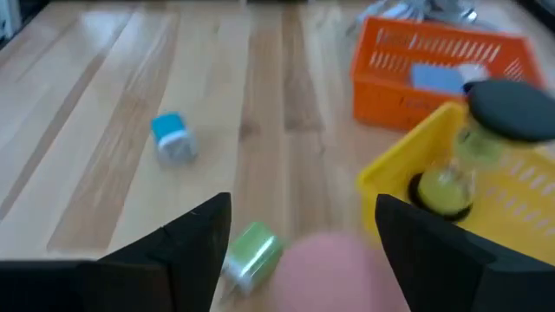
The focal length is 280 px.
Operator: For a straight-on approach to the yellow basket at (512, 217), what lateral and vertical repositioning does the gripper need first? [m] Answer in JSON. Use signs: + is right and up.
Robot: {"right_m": 0.164, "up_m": -0.059}
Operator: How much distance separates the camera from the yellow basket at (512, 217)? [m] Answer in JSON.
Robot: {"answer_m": 0.209}
